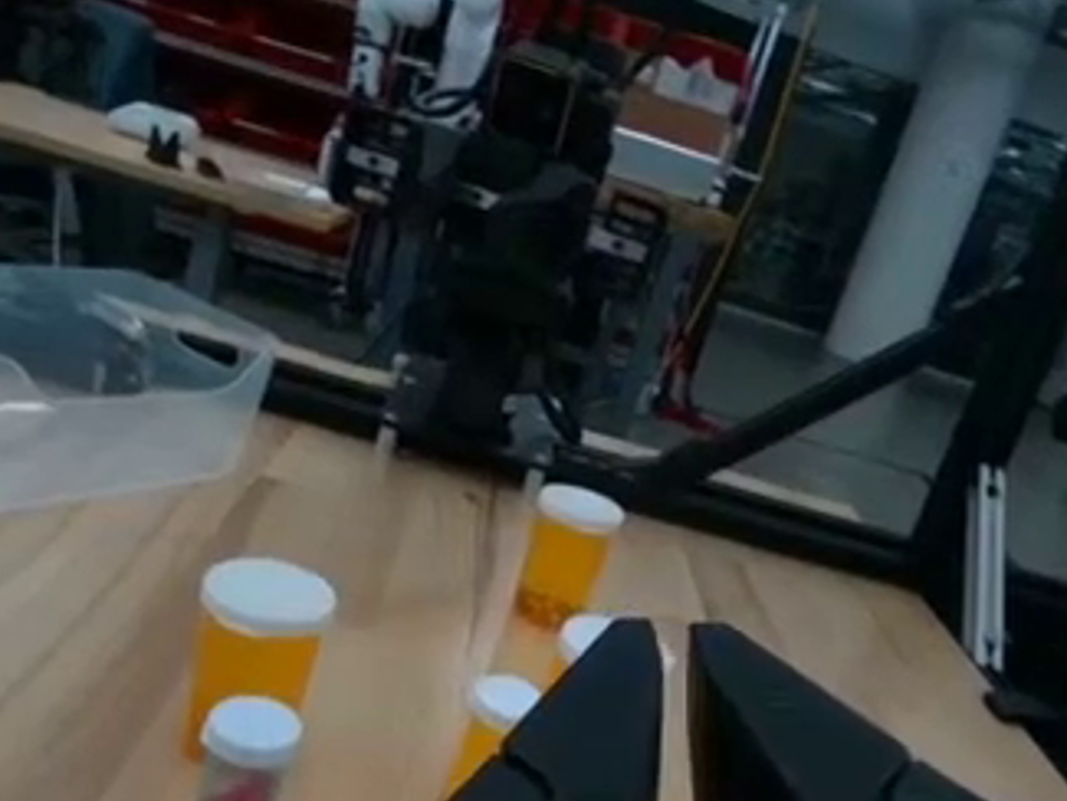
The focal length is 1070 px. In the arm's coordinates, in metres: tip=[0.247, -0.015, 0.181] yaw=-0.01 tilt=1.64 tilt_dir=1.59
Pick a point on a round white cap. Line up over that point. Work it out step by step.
Round white cap: pixel (569, 503)
Where the gripper would land: below the picture
Error right in the picture ~ 0.011 m
Error up in the picture ~ 0.435 m
Picture right, in the arm's axes = (cos(yaw), sin(yaw)) = (cos(-0.01), sin(-0.01)) = (1.000, -0.010)
Picture up, in the arm's axes = (-sin(yaw), cos(yaw)) = (0.010, 1.000)
Move = error right * picture right + error up * picture up = 0.011 * (1.000, -0.010) + 0.435 * (0.010, 1.000) = (0.015, 0.435) m
Target = tip + move = (0.247, -0.015) + (0.015, 0.435) = (0.262, 0.420) m
Length of the move = sqrt(0.015**2 + 0.435**2) = 0.435 m
Lined up before the move (within 0.02 m)? 0.435 >= 0.02, so no
